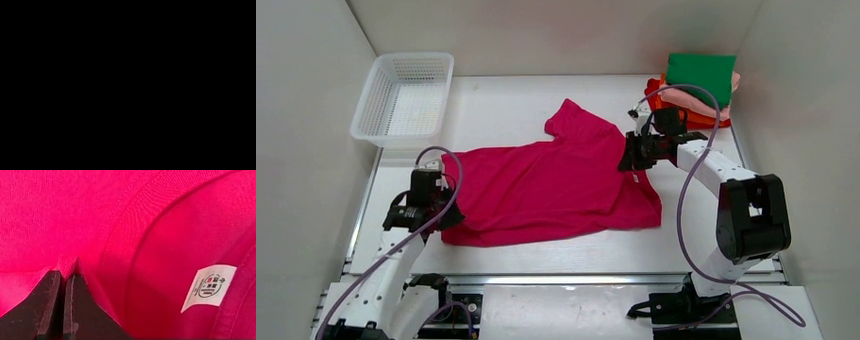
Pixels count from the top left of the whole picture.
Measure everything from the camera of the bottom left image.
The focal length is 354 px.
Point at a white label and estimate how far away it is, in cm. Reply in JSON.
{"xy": [209, 287], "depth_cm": 19.2}
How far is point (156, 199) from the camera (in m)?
0.197
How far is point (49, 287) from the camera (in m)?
0.124
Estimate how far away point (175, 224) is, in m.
0.197
